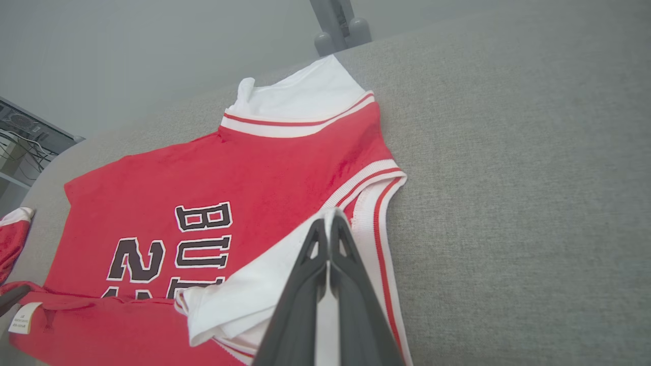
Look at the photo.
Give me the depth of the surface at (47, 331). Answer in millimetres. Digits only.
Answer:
226
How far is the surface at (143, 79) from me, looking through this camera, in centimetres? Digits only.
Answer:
66.2
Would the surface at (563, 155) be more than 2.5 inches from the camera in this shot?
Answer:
Yes
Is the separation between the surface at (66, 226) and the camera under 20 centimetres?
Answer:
No
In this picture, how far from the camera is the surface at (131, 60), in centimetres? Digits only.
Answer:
61.1
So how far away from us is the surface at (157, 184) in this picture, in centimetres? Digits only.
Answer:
25.7
